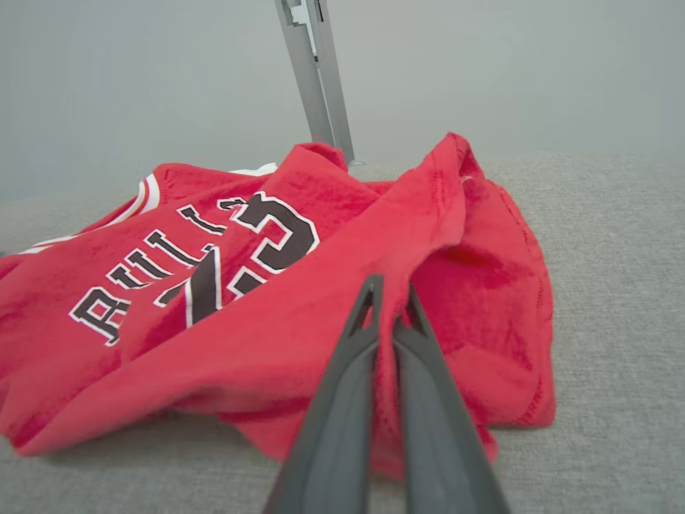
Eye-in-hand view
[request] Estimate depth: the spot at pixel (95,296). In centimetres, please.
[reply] I'd say 23.3 centimetres.
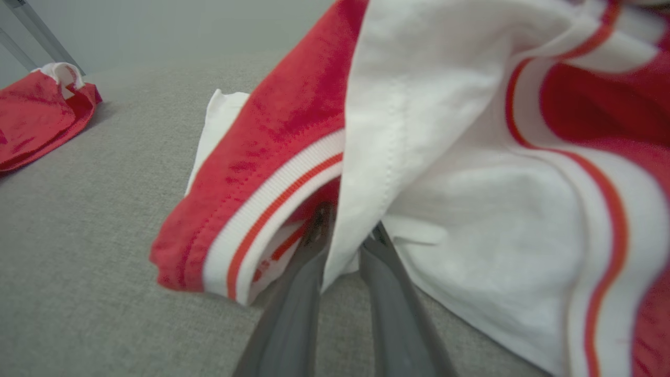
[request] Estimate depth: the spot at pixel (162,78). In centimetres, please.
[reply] I'd say 29.7 centimetres.
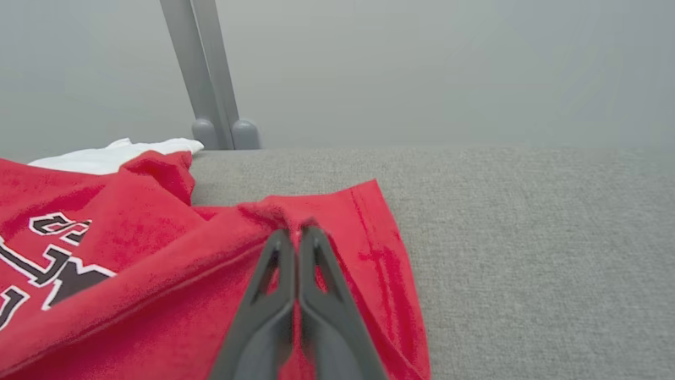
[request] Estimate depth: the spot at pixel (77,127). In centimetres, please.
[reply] I'd say 67.3 centimetres.
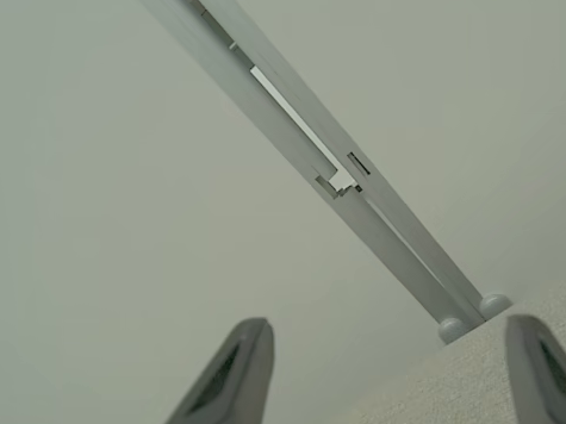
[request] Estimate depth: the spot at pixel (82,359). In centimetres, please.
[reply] I'd say 94.1 centimetres.
